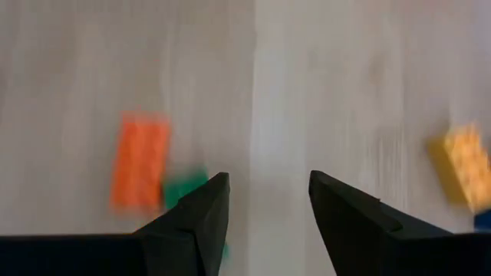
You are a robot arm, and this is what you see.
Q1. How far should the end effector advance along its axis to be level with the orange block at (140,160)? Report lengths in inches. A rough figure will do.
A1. ~2 in.

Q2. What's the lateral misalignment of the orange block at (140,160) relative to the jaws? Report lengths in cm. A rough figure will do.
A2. Left: 8 cm.

